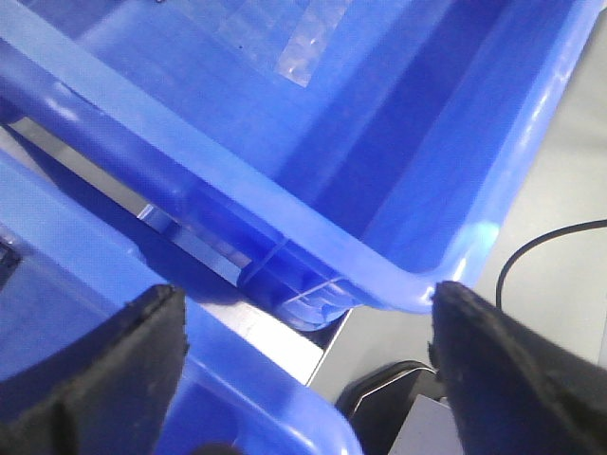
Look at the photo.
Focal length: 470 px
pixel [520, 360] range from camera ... 8cm.
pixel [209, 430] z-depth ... 30cm.
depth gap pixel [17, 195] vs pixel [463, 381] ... 7cm.
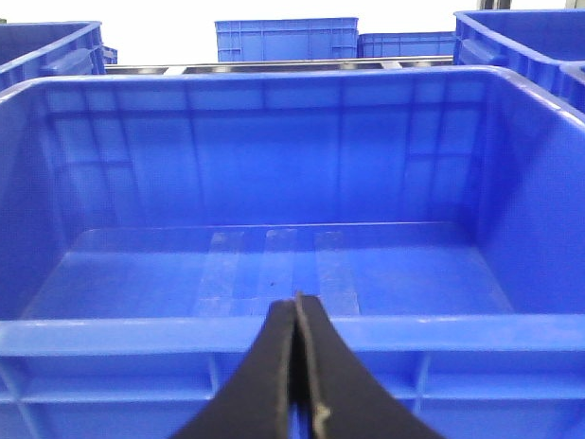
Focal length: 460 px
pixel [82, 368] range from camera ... 16cm.
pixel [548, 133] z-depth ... 31cm.
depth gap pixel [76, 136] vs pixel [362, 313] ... 6cm.
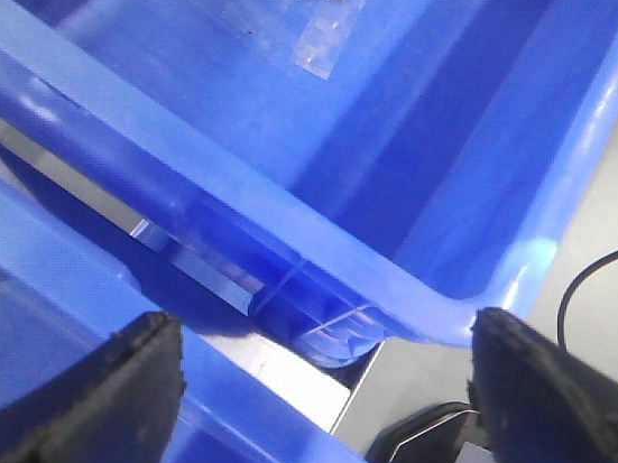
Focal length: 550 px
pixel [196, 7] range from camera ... 40cm.
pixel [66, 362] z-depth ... 31cm.
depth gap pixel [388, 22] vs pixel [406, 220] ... 6cm.
